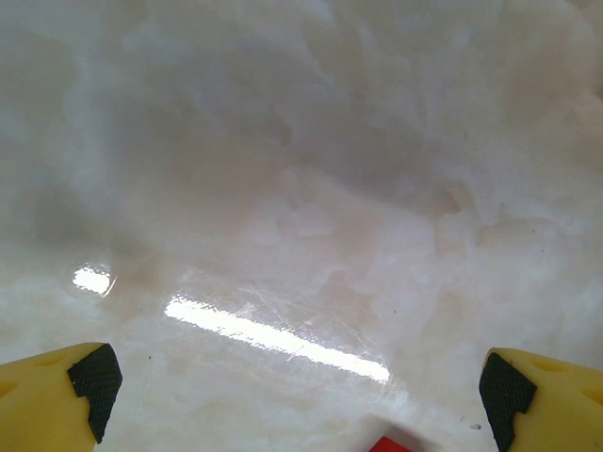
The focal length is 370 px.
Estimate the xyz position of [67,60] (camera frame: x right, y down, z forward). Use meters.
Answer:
(-0.065, -0.048, 0.105)

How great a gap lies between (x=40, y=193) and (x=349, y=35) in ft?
0.354

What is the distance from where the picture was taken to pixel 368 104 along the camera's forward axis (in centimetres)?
12.2

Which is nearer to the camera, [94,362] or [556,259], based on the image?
[94,362]

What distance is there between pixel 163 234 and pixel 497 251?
0.126m

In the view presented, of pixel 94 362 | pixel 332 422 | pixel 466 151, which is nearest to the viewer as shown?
pixel 94 362

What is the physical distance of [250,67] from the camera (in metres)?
0.113

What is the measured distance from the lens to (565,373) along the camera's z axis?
0.246 feet

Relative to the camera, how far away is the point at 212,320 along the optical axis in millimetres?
134

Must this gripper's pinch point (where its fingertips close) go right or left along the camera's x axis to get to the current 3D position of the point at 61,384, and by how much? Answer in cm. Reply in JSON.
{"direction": "left", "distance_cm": 4.8}

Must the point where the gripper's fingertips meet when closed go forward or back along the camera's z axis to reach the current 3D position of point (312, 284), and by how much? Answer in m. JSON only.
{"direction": "forward", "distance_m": 0.043}

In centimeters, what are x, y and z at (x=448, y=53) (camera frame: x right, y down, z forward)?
(5.1, -5.8, 12.2)

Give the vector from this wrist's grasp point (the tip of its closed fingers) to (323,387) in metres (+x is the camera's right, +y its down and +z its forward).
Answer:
(0.011, 0.030, 0.056)

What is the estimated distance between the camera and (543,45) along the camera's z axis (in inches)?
4.97

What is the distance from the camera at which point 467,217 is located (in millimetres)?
140

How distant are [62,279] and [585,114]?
0.194 m

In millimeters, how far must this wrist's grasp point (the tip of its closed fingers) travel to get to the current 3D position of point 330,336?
52

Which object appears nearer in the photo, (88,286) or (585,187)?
(88,286)

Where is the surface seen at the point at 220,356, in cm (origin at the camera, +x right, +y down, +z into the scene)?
(-2.8, 4.8, 13.8)

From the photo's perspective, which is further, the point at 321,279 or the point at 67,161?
the point at 321,279

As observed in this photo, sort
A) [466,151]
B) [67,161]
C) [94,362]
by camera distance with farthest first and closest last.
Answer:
[466,151], [67,161], [94,362]

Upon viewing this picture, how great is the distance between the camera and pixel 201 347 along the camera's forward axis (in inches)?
5.36

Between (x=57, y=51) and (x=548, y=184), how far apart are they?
17.2 centimetres

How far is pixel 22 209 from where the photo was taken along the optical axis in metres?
0.114

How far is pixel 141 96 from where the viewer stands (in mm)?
111

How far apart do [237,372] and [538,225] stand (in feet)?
0.431
